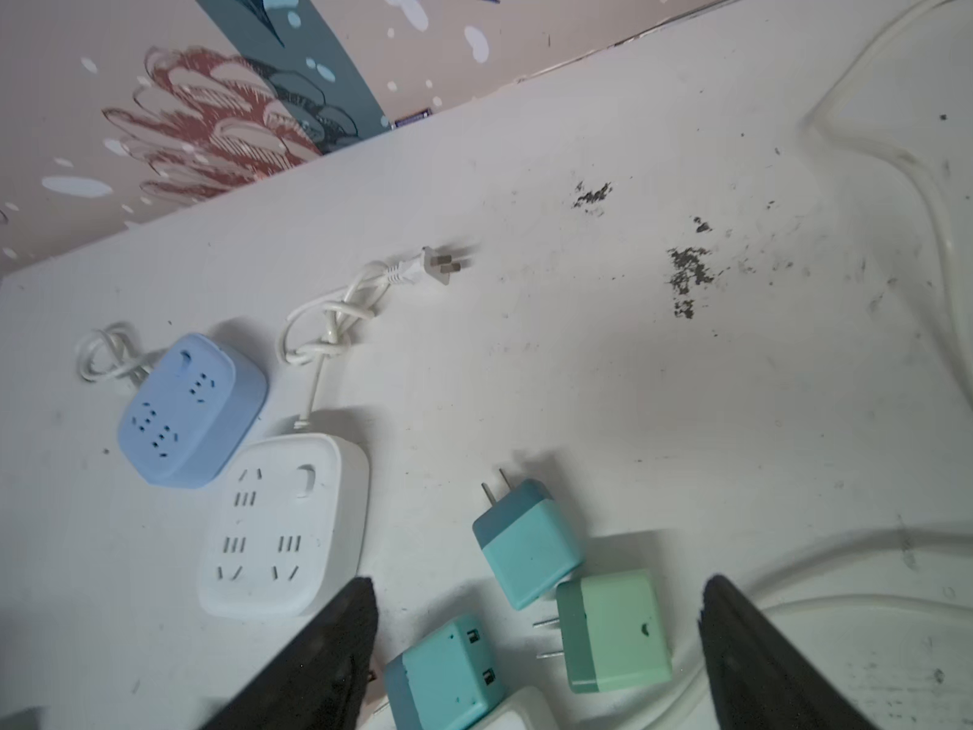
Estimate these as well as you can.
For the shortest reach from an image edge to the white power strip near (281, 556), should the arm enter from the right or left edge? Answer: Left
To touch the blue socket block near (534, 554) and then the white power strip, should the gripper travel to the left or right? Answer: Left
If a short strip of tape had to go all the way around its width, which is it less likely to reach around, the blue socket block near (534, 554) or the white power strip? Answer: The white power strip
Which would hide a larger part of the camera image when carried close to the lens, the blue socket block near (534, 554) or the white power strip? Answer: The white power strip
